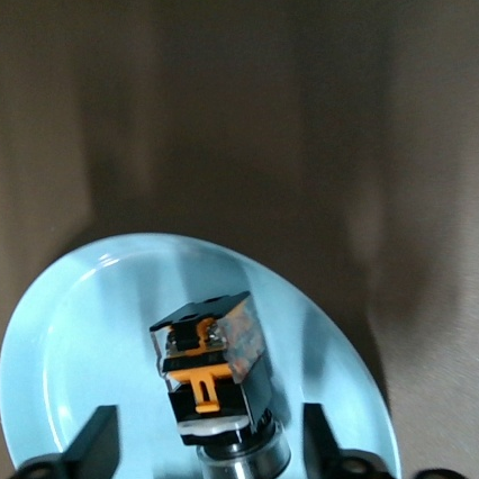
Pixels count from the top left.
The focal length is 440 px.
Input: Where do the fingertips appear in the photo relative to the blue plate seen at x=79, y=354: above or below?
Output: Below
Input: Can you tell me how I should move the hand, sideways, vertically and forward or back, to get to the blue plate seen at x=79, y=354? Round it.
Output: Left by 7 cm / up by 1 cm / forward by 4 cm
